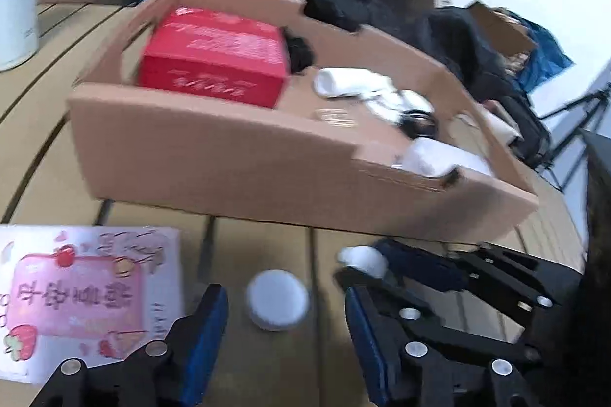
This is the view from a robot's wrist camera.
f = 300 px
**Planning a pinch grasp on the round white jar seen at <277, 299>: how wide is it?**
3.0 cm

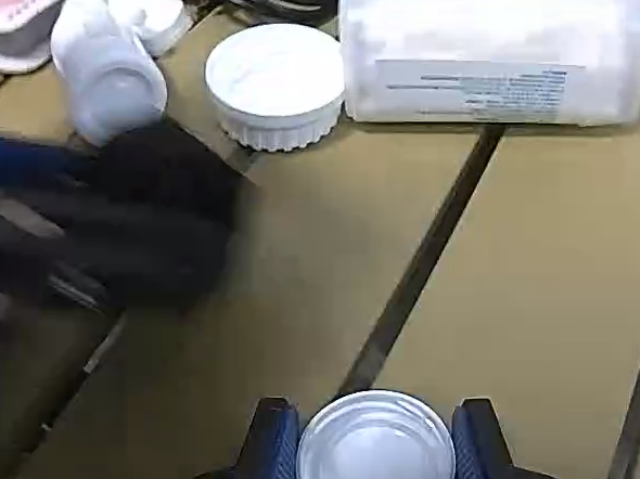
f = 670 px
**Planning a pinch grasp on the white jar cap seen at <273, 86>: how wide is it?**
3.9 cm

